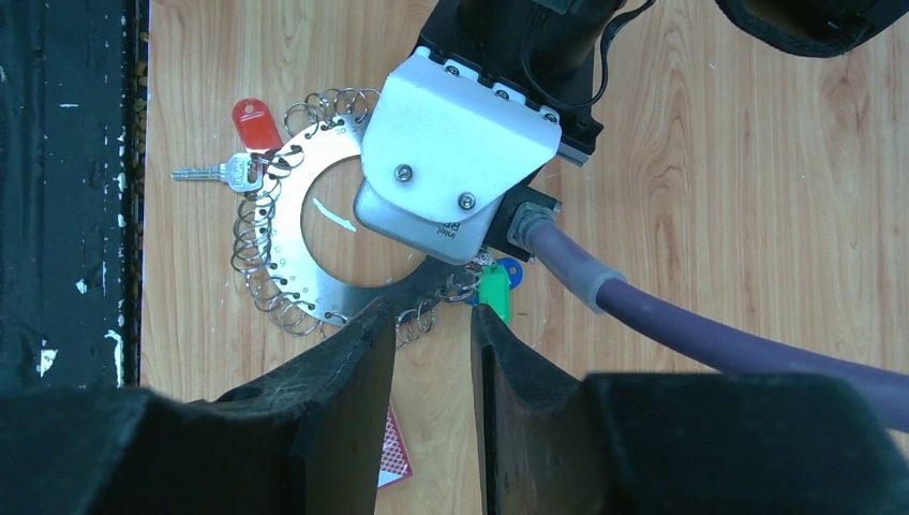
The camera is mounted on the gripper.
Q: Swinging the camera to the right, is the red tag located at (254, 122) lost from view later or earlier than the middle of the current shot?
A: earlier
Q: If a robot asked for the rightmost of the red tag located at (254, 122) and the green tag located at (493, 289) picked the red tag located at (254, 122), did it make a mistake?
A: yes
